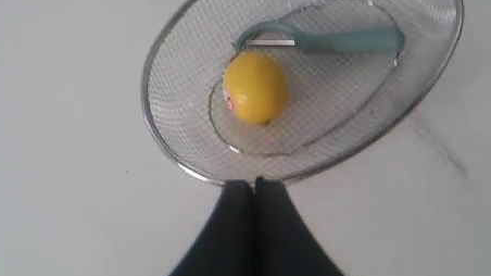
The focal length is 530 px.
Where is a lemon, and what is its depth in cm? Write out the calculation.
Pixel: (255, 92)
Endpoints: (255, 52), (255, 124)
Size in pixels = 124 - 52 = 72 px
Physical size: about 6.3 cm
Depth = focal length * physical size / size in pixels = 530 * 6.3 / 72 = 46.4 cm
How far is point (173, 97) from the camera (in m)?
0.496
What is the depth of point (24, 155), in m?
0.513
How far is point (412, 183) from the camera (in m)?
0.460
